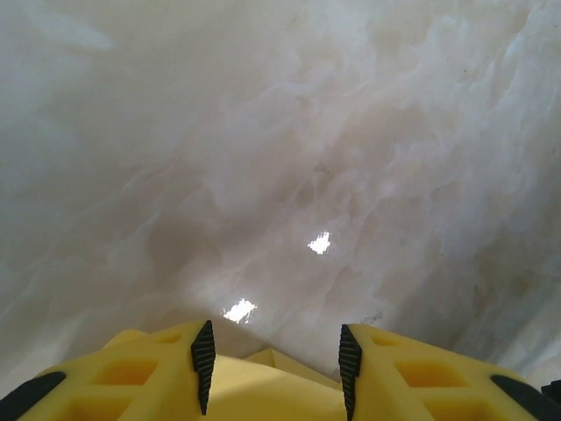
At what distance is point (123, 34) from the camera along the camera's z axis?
3.82 inches

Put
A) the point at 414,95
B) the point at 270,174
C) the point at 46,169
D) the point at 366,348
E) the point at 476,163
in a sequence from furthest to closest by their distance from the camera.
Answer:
the point at 476,163 > the point at 414,95 > the point at 270,174 > the point at 46,169 > the point at 366,348

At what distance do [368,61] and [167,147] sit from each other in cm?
8.4

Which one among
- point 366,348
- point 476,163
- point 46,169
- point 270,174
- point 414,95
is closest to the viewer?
point 366,348

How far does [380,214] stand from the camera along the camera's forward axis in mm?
148

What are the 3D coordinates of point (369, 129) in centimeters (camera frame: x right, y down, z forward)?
(3.8, -3.4, 13.8)

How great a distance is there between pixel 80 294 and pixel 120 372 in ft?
0.14

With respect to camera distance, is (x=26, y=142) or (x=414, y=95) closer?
(x=26, y=142)

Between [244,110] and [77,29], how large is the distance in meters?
0.05

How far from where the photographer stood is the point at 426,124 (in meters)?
0.15

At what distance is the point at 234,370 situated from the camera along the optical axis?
0.12 metres

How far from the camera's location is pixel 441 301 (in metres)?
0.17

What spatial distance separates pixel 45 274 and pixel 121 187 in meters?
0.03

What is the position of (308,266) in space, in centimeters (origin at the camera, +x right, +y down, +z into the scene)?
(1.4, 2.1, 13.6)

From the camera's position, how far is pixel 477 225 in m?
0.18

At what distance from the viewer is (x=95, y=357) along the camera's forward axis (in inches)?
2.75

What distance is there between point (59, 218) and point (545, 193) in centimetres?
24.3

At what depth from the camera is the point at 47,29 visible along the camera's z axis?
0.294ft

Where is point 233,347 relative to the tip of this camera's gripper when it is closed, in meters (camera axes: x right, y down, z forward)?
(-0.016, 0.015, 0.034)

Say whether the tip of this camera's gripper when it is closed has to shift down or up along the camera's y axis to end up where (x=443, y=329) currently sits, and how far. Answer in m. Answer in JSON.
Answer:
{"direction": "down", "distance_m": 0.026}

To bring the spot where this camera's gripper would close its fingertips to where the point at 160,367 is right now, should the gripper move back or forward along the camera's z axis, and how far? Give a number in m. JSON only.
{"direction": "back", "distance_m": 0.027}

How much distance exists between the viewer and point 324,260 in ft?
0.46

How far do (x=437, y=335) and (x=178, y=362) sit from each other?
0.15 meters

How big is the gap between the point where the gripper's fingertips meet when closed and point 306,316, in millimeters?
48

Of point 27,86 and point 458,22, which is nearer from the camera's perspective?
point 27,86

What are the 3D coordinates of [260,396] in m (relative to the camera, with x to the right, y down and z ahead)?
(-0.005, 0.070, 0.132)

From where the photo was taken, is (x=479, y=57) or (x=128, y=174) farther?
(x=479, y=57)
